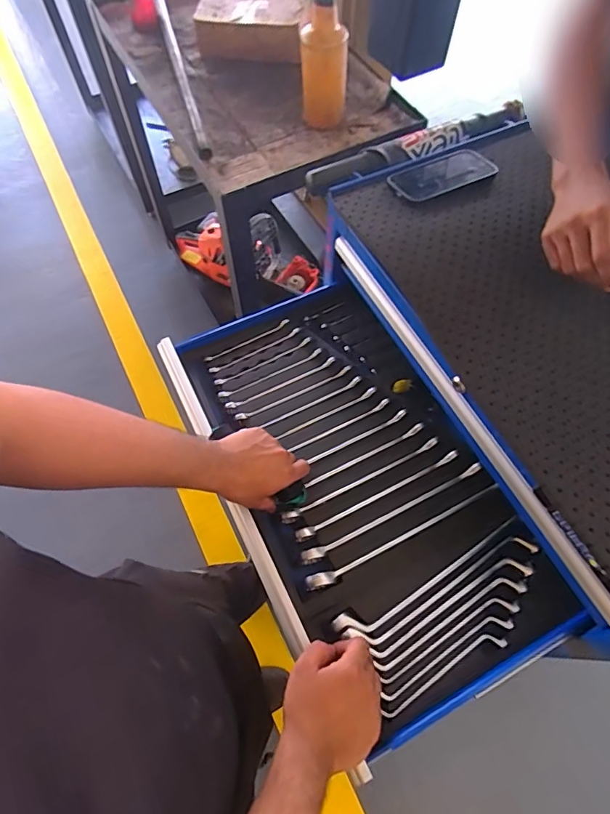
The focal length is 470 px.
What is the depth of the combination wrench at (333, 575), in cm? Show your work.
Opposite edges: (300, 551), (484, 495)
Physical size parallel to the image plane ≈ 24.6 cm
Size in pixels = √((484 - 300)² + (551 - 495)²) = 192 px
Distance from the camera = focal length × physical size / size in pixels = 470 × 24.6 / 192 = 60.2 cm
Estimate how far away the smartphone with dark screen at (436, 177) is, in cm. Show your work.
Opposite edges: (395, 194), (490, 160)
Physical size parallel to the image plane ≈ 14.3 cm
Size in pixels = √((490 - 395)² + (194 - 160)²) = 101 px
Distance from the camera = focal length × physical size / size in pixels = 470 × 14.3 / 101 = 66.5 cm
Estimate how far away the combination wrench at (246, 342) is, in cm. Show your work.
Opposite edges: (206, 361), (289, 321)
Physical size parallel to the image plane ≈ 14.6 cm
Size in pixels = √((289 - 206)² + (361 - 321)²) = 92 px
Distance from the camera = focal length × physical size / size in pixels = 470 × 14.6 / 92 = 74.6 cm
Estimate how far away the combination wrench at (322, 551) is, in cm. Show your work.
Opposite edges: (301, 559), (478, 462)
Physical size parallel to the image plane ≈ 27.1 cm
Size in pixels = √((478 - 301)² + (559 - 462)²) = 202 px
Distance from the camera = focal length × physical size / size in pixels = 470 × 27.1 / 202 = 63.1 cm
